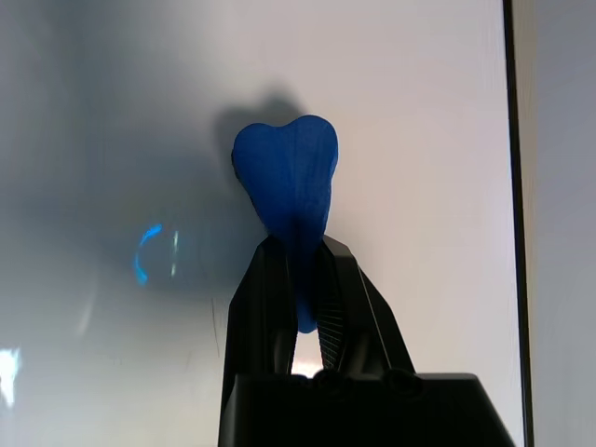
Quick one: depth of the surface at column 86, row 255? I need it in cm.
about 13.1 cm
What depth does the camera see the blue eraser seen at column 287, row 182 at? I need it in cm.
about 12.1 cm
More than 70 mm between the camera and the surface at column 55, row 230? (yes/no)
yes
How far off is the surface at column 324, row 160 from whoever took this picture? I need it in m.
about 0.121 m
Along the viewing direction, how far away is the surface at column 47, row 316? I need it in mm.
about 130 mm
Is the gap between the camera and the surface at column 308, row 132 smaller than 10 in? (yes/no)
yes
